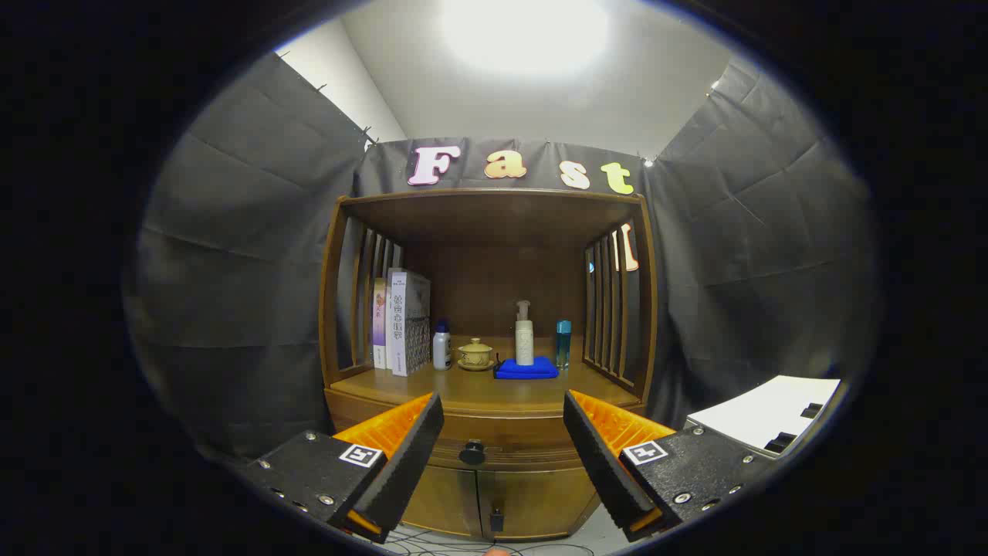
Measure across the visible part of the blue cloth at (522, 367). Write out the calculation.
Actual size ≈ 11.9 cm
Opposite edges: (500, 367), (555, 367)
Apparent size = 555 - 500 = 55 px
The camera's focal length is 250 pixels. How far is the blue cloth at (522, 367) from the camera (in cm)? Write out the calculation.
Depth = focal length * actual size / apparent size = 250 * 11.9 / 55 = 54.1 cm
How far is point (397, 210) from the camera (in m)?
0.431
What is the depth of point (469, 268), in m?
0.702
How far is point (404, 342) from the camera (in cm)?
47.1
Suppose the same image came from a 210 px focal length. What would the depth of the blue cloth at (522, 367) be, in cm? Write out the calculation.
Depth = focal length * actual size / apparent size = 210 * 11.9 / 55 = 45.4 cm
